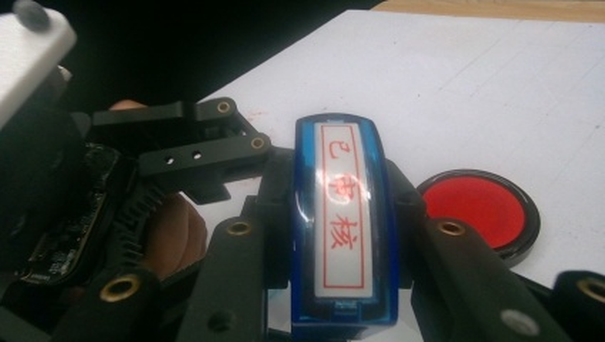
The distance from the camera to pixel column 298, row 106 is 0.349 meters.
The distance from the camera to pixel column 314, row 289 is 0.073 meters.
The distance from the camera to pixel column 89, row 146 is 0.112 meters.
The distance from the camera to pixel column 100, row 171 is 0.107 meters.
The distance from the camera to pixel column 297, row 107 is 0.349 meters.
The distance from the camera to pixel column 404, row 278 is 0.079 meters.
